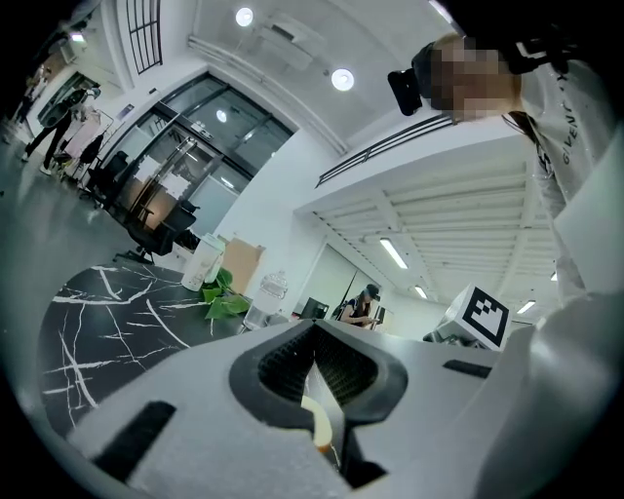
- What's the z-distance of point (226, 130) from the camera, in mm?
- About 2742 millimeters
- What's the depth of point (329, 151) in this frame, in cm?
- About 390.5 centimeters
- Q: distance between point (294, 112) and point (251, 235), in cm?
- About 360.0 centimeters
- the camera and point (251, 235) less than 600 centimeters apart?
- Yes
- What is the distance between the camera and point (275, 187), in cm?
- About 321.2 centimeters
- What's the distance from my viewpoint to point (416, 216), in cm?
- About 214.9 centimeters
